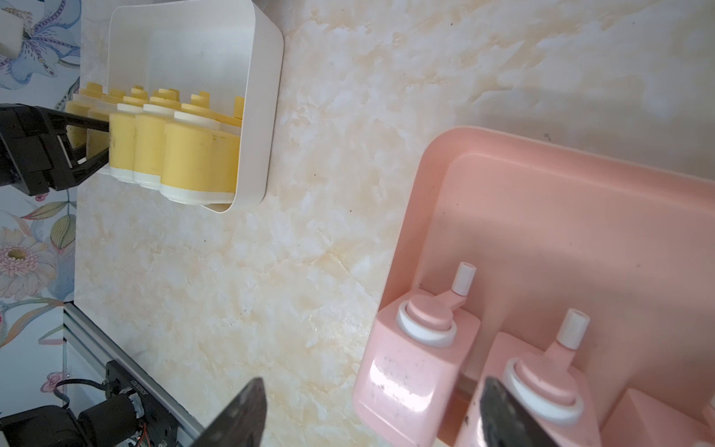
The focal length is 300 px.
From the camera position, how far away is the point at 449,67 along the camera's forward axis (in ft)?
0.717

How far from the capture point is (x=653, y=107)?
160 millimetres

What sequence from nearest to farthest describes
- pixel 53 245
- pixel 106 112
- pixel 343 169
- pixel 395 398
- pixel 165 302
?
pixel 395 398 → pixel 343 169 → pixel 106 112 → pixel 165 302 → pixel 53 245

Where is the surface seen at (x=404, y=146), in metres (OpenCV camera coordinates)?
(0.038, -0.058, 0.239)

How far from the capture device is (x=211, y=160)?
0.265 m

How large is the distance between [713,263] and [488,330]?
124mm

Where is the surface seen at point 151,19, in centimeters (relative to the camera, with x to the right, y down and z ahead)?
(-25.0, -23.1, 38.3)

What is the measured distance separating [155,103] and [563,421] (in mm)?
366

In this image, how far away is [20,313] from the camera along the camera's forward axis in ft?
1.954

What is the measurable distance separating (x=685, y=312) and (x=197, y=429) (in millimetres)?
520

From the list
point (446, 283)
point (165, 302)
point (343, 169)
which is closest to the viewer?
point (446, 283)

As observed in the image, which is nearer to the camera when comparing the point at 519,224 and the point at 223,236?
the point at 519,224

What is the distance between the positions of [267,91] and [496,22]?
19.7 cm

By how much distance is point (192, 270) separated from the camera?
0.400 metres

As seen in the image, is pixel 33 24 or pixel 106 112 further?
pixel 33 24

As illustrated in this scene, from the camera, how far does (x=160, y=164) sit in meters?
0.282

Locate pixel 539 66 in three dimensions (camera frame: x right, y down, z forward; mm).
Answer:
(118, -94, 188)

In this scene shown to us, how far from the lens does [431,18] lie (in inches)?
8.80

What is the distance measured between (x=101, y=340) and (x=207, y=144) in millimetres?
507

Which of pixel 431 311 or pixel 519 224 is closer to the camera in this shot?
pixel 431 311

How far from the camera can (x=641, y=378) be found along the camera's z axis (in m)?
0.165

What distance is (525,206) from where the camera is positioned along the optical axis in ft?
0.636

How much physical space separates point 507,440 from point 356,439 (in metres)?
0.237
